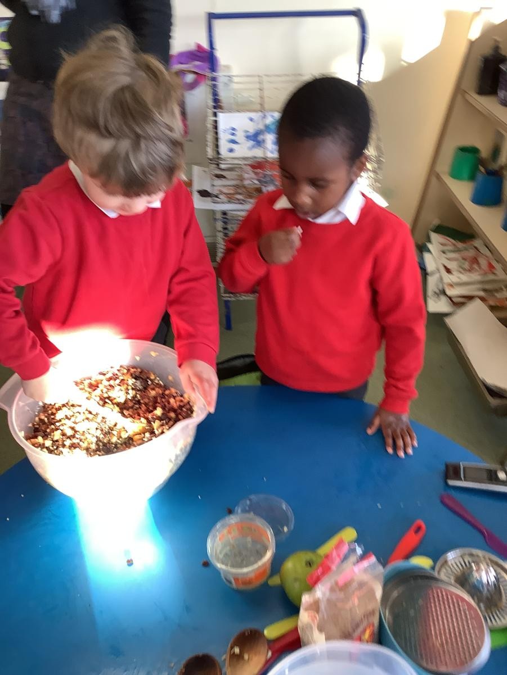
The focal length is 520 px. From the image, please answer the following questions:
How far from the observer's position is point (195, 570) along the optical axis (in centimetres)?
72

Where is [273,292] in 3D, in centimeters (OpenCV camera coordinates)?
(4, -9, 107)

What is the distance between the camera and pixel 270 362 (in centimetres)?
115

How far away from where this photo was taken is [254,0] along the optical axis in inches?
78.8

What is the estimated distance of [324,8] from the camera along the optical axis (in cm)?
205

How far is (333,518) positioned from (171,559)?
9.6 inches

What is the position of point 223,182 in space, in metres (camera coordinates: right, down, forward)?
(-0.11, -0.58, 1.93)

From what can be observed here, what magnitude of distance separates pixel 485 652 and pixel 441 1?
2.39 meters

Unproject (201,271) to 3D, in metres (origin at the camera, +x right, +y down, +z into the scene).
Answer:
(-0.10, -0.13, 1.02)

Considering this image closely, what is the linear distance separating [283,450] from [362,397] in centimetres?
41

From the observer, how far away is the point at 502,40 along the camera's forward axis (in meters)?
2.19

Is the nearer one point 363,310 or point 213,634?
point 213,634

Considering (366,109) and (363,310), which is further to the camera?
(363,310)

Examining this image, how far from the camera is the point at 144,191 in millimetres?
761

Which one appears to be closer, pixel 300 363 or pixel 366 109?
pixel 366 109

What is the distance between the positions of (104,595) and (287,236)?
619 mm

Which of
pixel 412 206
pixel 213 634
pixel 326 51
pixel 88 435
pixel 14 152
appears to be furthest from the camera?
pixel 412 206

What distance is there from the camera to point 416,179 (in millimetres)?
2611

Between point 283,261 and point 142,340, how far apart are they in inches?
13.1

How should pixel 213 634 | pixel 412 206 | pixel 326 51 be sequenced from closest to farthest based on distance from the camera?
pixel 213 634 < pixel 326 51 < pixel 412 206

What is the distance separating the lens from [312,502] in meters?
0.80

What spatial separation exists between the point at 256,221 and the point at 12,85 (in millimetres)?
710

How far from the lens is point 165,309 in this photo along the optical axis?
109 cm
